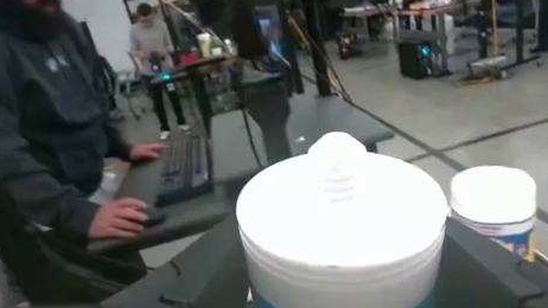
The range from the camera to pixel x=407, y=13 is 507.6 cm.
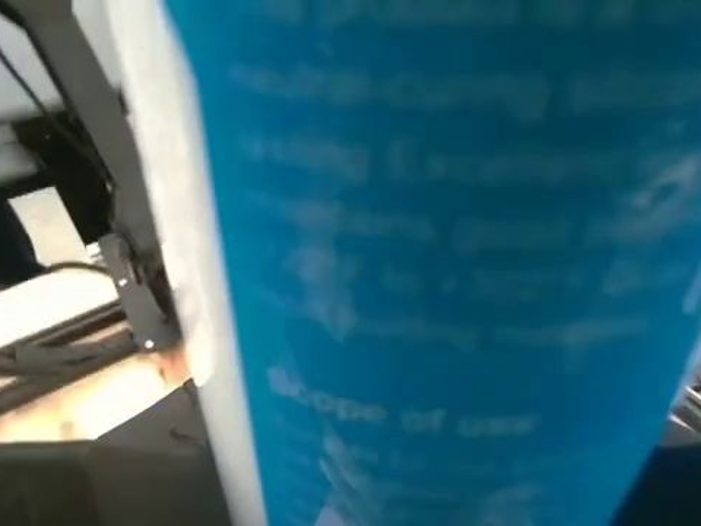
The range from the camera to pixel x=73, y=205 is 74.2 cm.
